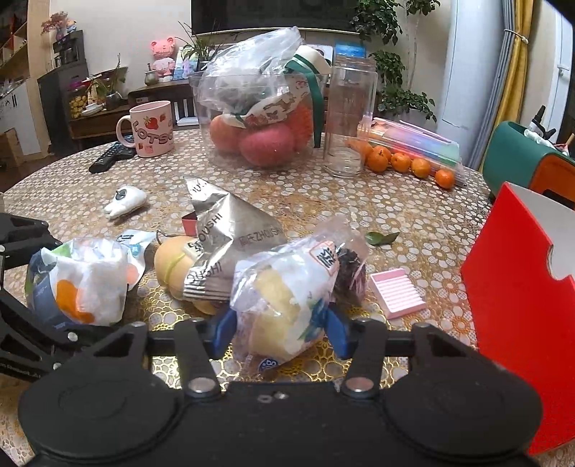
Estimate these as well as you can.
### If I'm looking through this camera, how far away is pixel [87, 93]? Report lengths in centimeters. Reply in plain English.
Approximately 157.4 cm.

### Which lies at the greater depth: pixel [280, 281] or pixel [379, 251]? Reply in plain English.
Pixel [379, 251] is more distant.

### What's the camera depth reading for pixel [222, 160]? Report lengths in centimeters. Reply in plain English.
About 39.7 cm from the camera.

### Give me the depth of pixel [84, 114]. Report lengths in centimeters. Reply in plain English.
I'd estimate 159.7 cm.

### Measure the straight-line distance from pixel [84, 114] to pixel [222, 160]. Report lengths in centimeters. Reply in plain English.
Somewhere around 220.9 cm.

